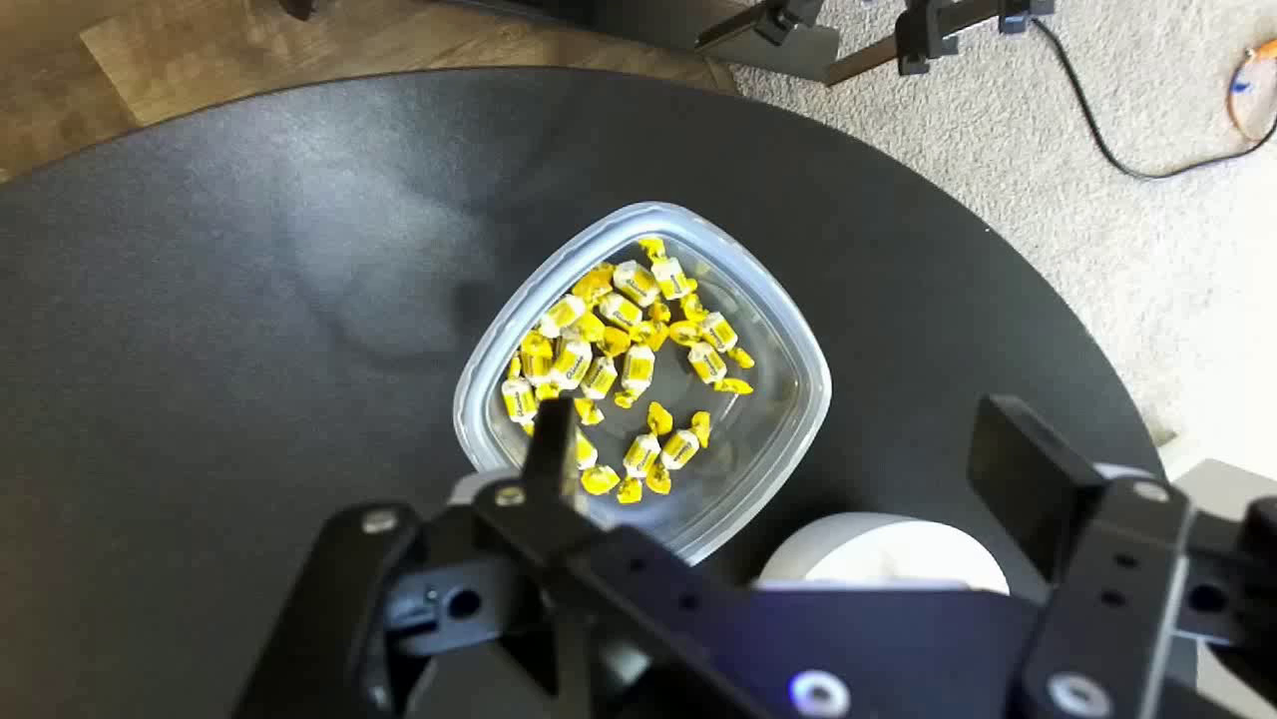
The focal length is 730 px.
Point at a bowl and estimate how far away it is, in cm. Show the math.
Position in the image: (812, 547)
Edge pixels: (776, 549), (991, 553)
Size in the image = sqrt((991 - 776)^2 + (553 - 549)^2) = 215 px
Real size ≈ 12.3 cm
Depth = focal length * real size / size in the image = 730 * 12.3 / 215 = 41.8 cm
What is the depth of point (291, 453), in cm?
40.5
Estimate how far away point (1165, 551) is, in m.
0.096
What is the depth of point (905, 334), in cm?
46.0
